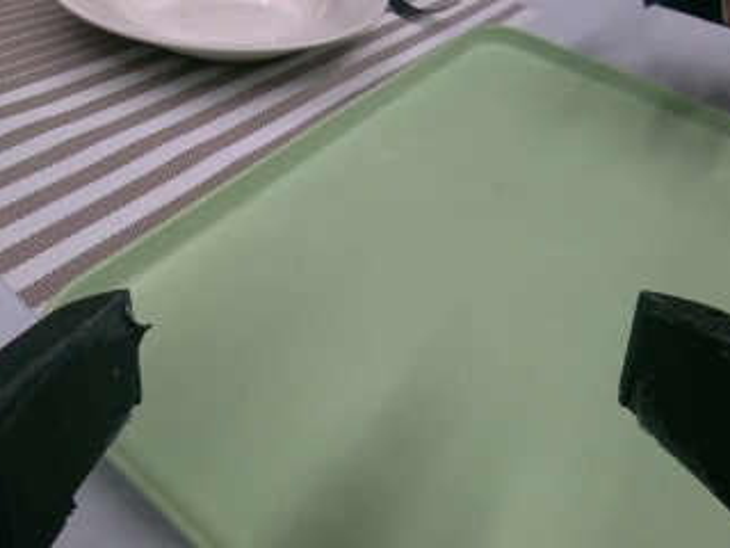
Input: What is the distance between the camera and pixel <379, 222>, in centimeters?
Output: 23.3
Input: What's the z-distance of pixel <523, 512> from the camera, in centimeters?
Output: 15.9
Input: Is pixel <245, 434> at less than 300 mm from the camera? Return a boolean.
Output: True
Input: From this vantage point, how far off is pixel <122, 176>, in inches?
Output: 9.0
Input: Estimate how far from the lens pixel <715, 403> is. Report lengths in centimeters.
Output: 7.2
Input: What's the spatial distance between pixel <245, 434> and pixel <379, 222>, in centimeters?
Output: 11.5
